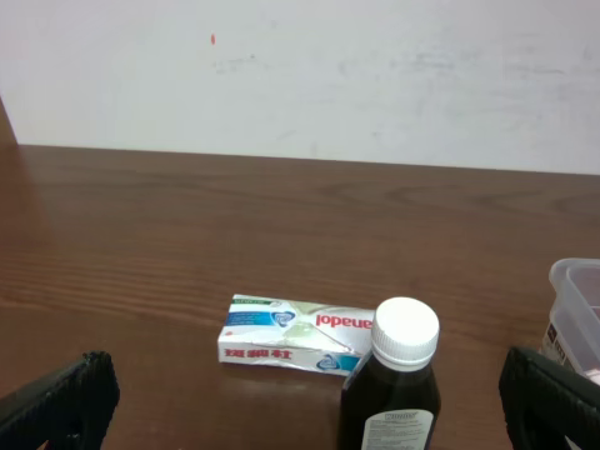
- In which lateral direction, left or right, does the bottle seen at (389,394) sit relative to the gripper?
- right
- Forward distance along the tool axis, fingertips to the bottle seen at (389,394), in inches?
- around 2.6 in
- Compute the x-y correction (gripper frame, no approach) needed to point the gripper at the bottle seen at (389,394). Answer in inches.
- 1.7 in to the right, 3.3 in down
